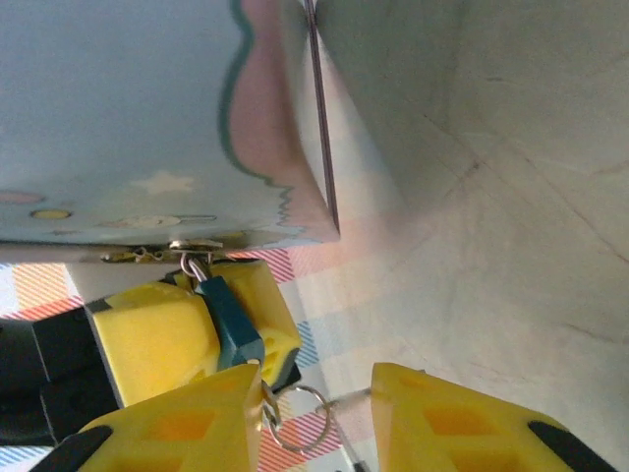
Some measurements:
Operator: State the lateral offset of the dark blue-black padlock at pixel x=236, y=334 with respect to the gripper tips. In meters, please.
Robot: 0.020 meters left.
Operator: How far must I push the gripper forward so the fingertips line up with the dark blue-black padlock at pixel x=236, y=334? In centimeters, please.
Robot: 1.0 centimeters.
